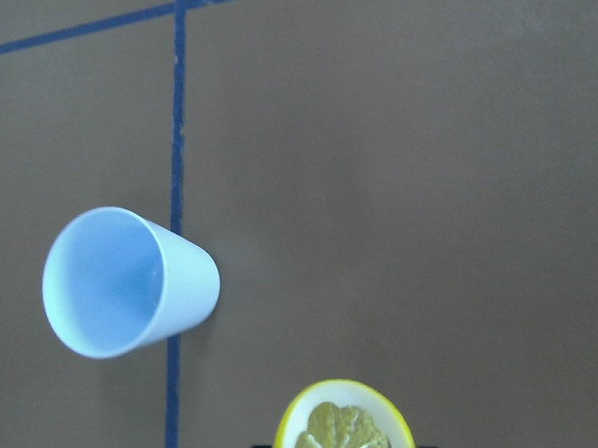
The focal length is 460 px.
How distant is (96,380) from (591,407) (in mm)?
311

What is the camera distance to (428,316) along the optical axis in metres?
0.27

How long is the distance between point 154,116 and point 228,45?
0.08 meters

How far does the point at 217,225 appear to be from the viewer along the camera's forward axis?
31.5 centimetres

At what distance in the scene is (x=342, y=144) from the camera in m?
0.30

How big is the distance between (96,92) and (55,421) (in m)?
0.25

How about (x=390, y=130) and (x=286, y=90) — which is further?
(x=286, y=90)

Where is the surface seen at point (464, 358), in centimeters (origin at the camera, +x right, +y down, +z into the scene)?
(9.4, 7.6, 26.0)

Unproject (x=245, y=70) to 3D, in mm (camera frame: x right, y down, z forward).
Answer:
(-38, -109, 327)

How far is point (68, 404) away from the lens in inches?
13.03

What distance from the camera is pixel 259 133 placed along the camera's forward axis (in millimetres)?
317

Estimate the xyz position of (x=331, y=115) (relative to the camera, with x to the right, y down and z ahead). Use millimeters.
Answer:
(22, -72, 303)

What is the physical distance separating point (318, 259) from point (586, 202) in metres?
0.16

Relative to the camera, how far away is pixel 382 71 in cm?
29.7

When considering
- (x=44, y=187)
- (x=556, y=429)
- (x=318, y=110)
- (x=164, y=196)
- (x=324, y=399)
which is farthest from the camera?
(x=44, y=187)

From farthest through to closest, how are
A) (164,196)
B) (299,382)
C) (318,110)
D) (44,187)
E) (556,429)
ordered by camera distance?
(44,187) > (164,196) > (318,110) > (299,382) > (556,429)

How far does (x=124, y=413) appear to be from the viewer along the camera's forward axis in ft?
1.04

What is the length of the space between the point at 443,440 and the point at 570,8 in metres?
0.26

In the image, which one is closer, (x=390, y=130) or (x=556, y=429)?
(x=556, y=429)

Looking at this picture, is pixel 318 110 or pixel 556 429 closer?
pixel 556 429

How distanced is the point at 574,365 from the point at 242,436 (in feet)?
0.65

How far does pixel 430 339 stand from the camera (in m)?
0.27

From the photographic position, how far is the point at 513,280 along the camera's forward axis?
0.26 metres
